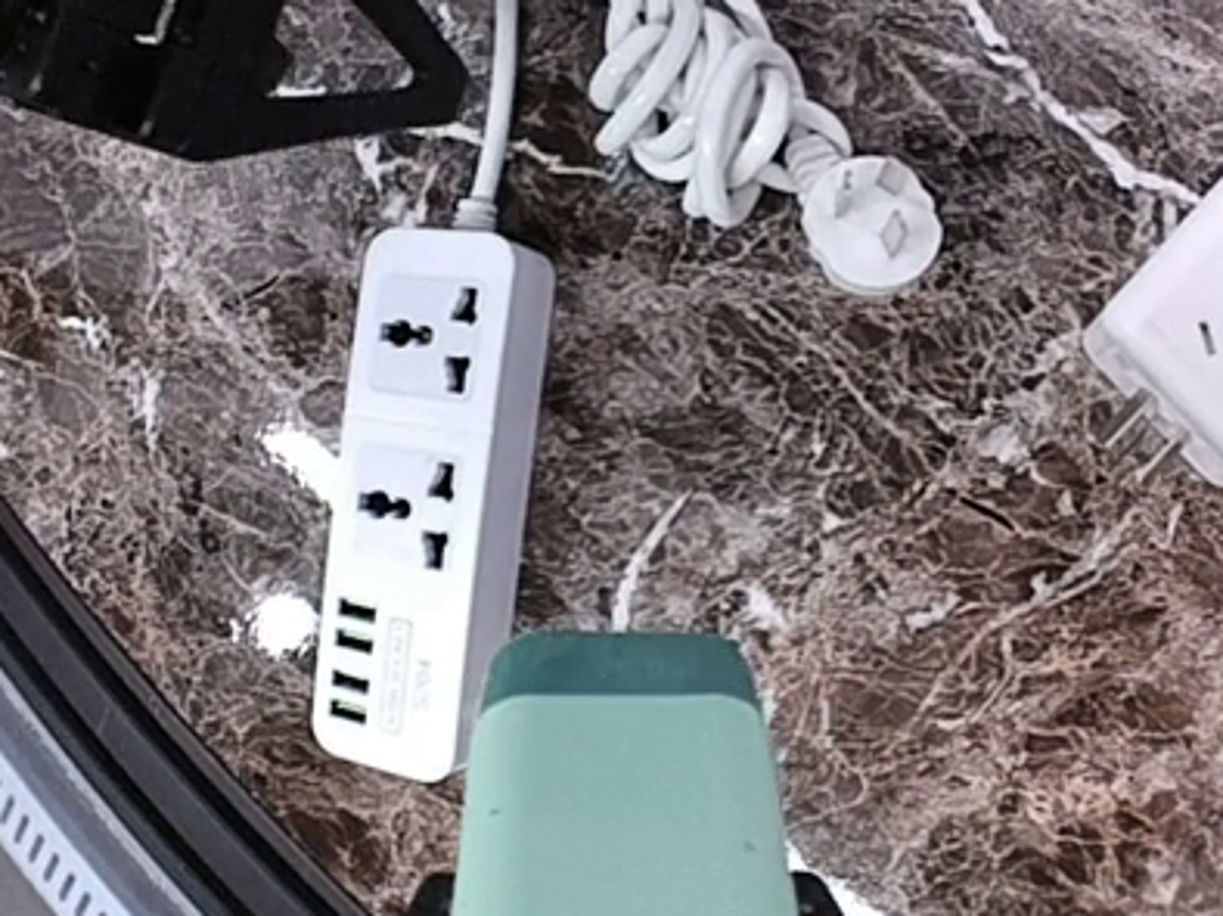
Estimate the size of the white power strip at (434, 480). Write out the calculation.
True size ≈ 15.8 cm
Edge pixels: (399, 775), (464, 232)
Size in pixels = √((464 - 399)² + (775 - 232)²) = 547 px
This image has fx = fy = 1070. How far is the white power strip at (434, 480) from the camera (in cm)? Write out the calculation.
Distance from the camera = focal length × true size / size in pixels = 1070 × 15.8 / 547 = 30.9 cm
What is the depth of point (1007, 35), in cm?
28.4
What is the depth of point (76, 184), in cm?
38.9
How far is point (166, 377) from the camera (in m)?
0.365
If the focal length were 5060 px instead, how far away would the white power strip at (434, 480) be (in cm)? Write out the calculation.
Distance from the camera = focal length × true size / size in pixels = 5060 × 15.8 / 547 = 146.2 cm
